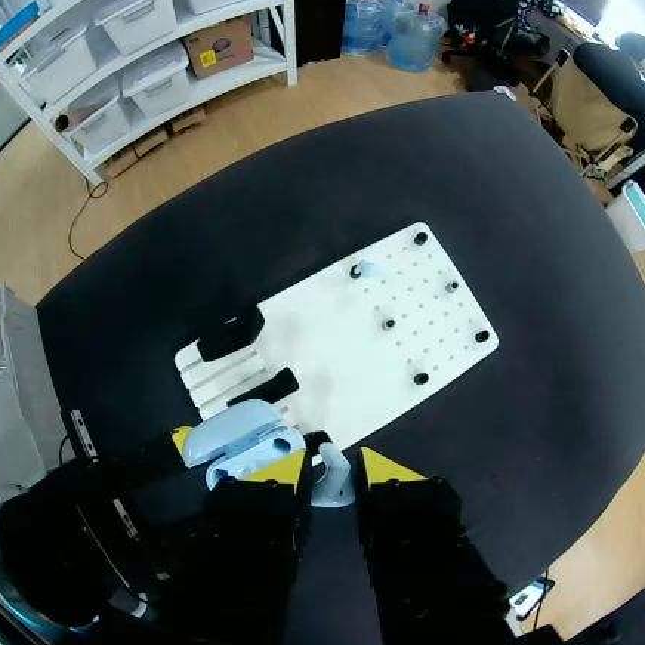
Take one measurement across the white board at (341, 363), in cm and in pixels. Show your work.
True size ≈ 15.7 cm
Opposite edges: (296, 284), (379, 427)
Size in the image = √((379 - 296)² + (427 - 284)²) = 165 px
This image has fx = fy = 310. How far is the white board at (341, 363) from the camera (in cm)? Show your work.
Distance from the camera = focal length × true size / size in the image = 310 × 15.7 / 165 = 29.5 cm
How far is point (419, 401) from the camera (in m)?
0.288
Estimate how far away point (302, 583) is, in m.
0.256
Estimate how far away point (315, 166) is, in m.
0.329
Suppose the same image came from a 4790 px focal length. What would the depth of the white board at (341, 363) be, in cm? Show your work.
Distance from the camera = focal length × true size / size in the image = 4790 × 15.7 / 165 = 455.8 cm
